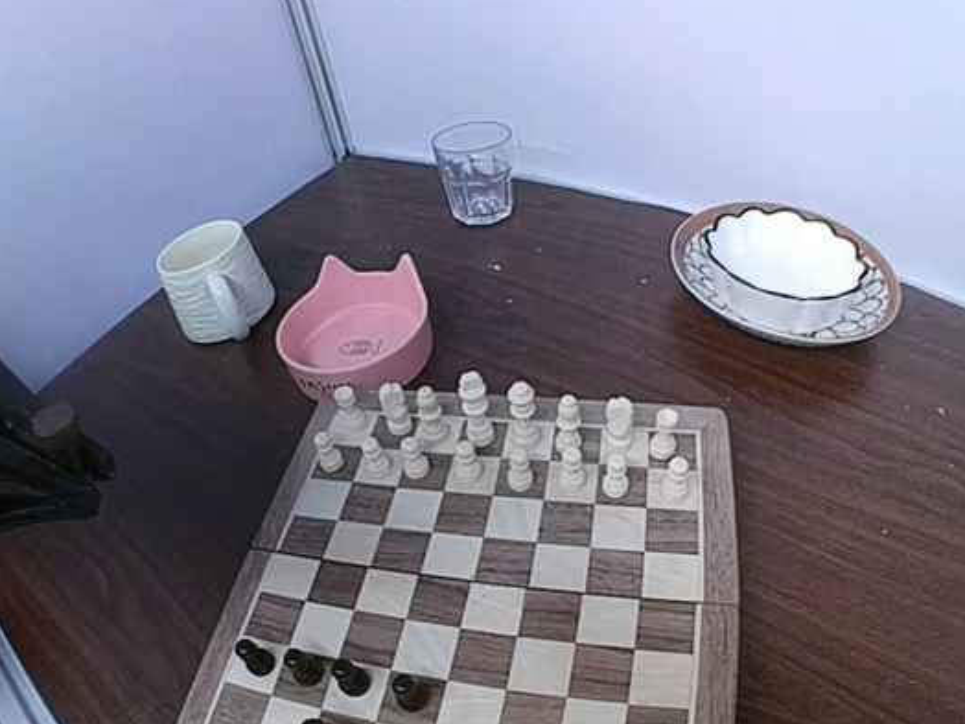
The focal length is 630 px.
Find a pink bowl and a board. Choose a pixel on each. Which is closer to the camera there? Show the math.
Pink bowl: pixel (358, 332), depth ≈ 53.1 cm
Board: pixel (562, 619), depth ≈ 31.0 cm
Depths: 31.0 < 53.1
Closer to the camera: board
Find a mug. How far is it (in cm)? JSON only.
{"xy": [210, 269], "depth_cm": 52.5}
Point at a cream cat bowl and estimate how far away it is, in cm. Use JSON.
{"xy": [790, 273], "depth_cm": 46.1}
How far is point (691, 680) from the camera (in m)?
0.271
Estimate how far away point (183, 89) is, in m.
0.668
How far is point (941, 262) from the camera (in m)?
0.439
